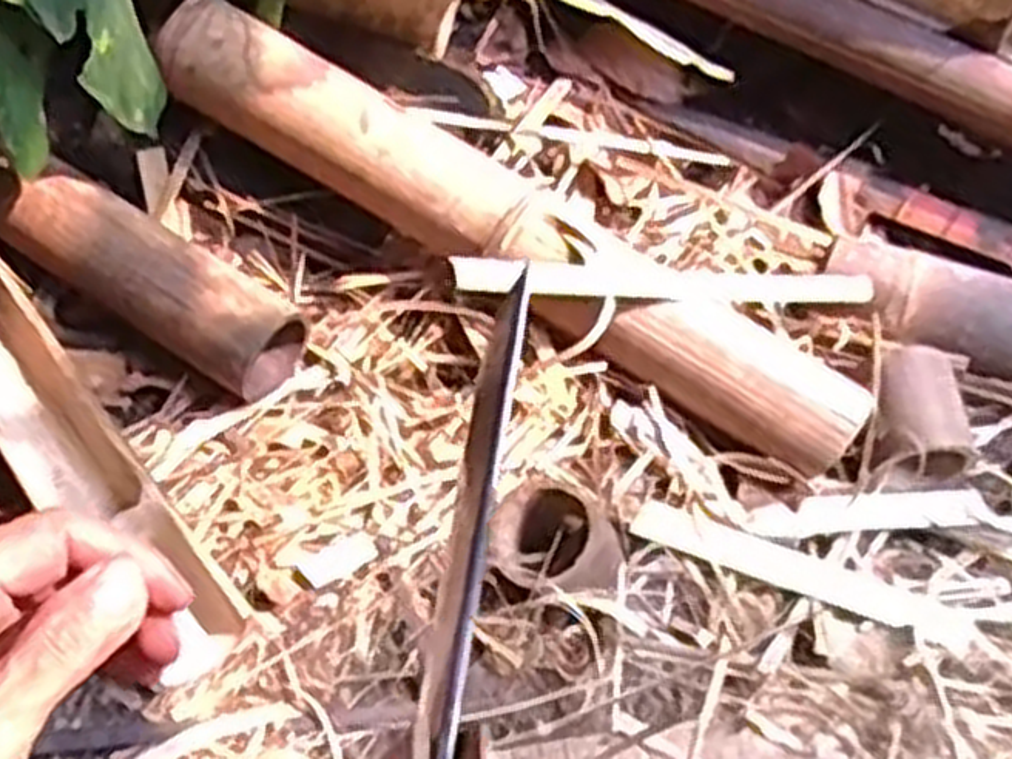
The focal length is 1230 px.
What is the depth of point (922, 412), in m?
0.846
